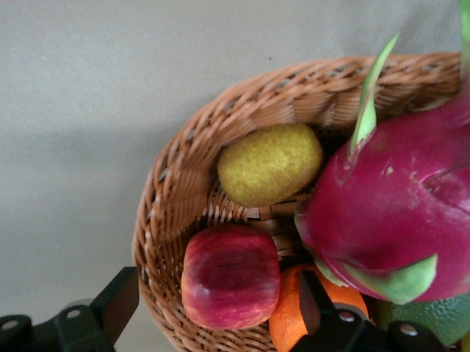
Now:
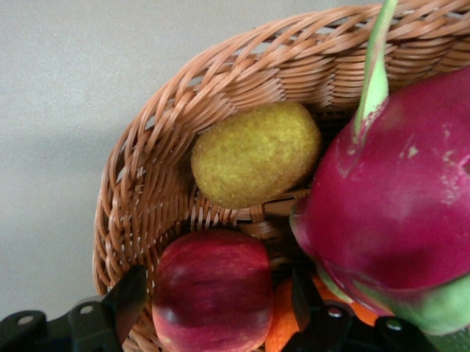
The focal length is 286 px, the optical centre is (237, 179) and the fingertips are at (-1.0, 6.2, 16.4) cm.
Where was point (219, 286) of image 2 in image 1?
[239, 268]
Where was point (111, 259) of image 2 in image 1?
[149, 245]
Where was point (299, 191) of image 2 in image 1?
[301, 195]
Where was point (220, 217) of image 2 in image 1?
[234, 214]
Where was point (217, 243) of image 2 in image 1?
[236, 235]
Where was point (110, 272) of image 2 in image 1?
[147, 255]
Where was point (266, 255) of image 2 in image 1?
[275, 246]
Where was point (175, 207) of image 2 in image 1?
[197, 204]
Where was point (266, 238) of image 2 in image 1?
[271, 234]
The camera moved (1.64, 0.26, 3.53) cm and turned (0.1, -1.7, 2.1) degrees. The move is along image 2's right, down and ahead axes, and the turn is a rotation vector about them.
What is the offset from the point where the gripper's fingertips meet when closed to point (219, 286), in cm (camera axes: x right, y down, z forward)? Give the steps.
In image 1: (239, 268)
Lens distortion: small
With the camera's turn undone = (239, 268) rotated by (-0.1, 1.7, -2.1) degrees = (251, 268)
Disparity in x = 251 − 219 = 32 px
Pixels from centre = 251 − 237 = 14 px
Depth = (focal length × move right − pixels from centre × move ahead) / disparity = (286 × 1.64 − 14 × 3.53) / 32 = (469.04 − 49.42) / 32 = 419.62 / 32 = 13.1 cm
Right of the camera = (x − centre x) × depth / focal length = (219 − 237) × 13.1 / 286 = -0.8 cm
Down from the camera = (y − centre y) × depth / focal length = (286 − 179) × 13.1 / 286 = 4.9 cm
Offset = (right, down, depth) − fingertips = (-0.8, 4.9, 13.1) − (-1.0, 6.2, 16.4) = (0.2, -1.3, -3.3) cm
If I closed now, would that point be between the fingertips? maybe
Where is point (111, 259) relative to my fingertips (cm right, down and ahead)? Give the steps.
In image 1: (149, 245)
Lens distortion: small
With the camera's turn undone = (149, 245) rotated by (-0.1, 1.7, -2.1) degrees = (161, 248)
Disparity in x = 161 − 111 = 50 px
Pixels from centre = 161 − 237 = -76 px
Depth = (focal length × move right − pixels from centre × move ahead) / disparity = (286 × 1.64 − (-76) × 3.53) / 50 = (469.04 − (-268.28)) / 50 = 737.32 / 50 = 14.7 cm
Right of the camera = (x − centre x) × depth / focal length = (111 − 237) × 14.7 / 286 = -6.5 cm
Down from the camera = (y − centre y) × depth / focal length = (259 − 179) × 14.7 / 286 = 4.1 cm
Offset = (right, down, depth) − fingertips = (-6.5, 4.1, 14.7) − (-1.0, 6.2, 16.4) = (-5.5, -2.1, -1.7) cm
If I closed now, would that point be between the fingertips? no
